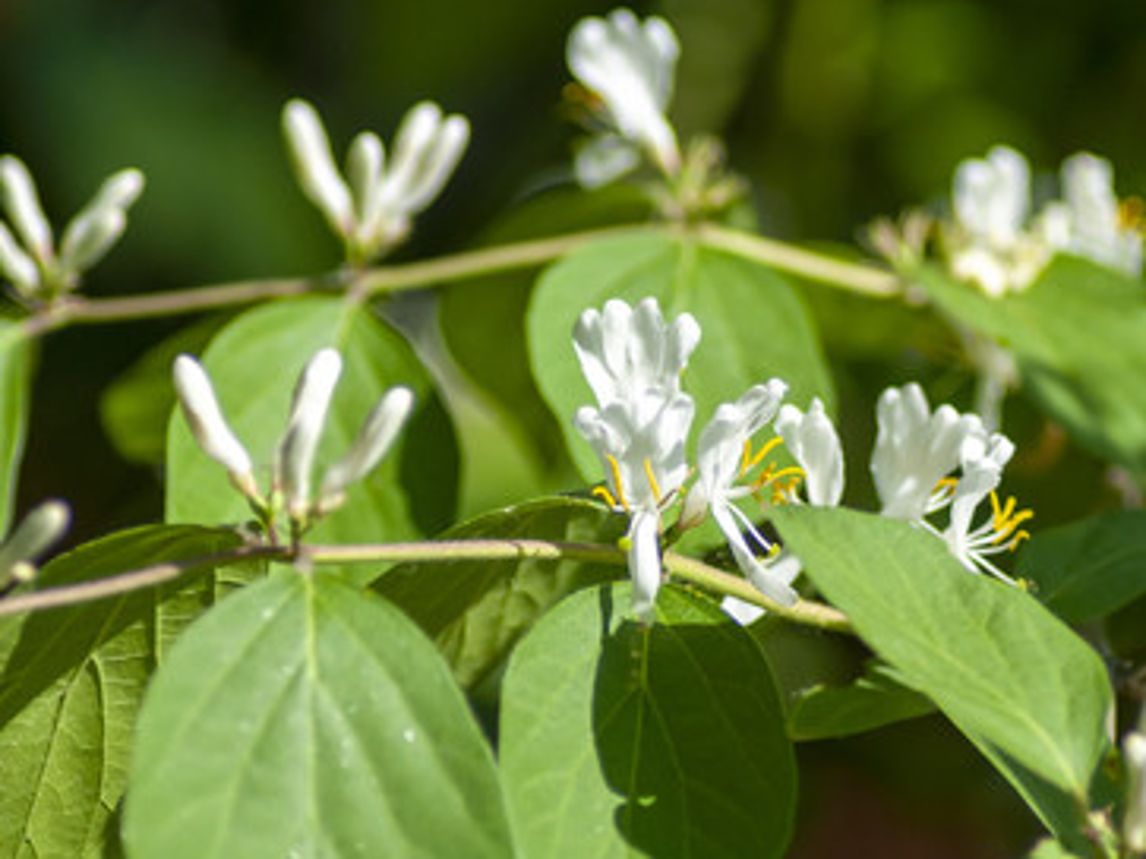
1. Say the depth of the tubular white petal @ (304, 427). (Unit: m) Answer in JSON.
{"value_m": 0.252}
2. Out of the oval leaf @ (967, 652) and the spot at pixel (45, 295), which one is the farther away? Answer in JSON.
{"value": "spot at pixel (45, 295)"}
3. Tell me the distance from the viewpoint to the flower cluster @ (295, 440). (Unit: m) Answer in JSON.
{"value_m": 0.252}
4. Estimate how far from the lens the white flower @ (727, 484) is. (Unit: m) Answer in JSON.
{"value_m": 0.265}
5. Say the depth of the spot at pixel (727, 816). (Unit: m) Answer in JSON.
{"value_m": 0.245}
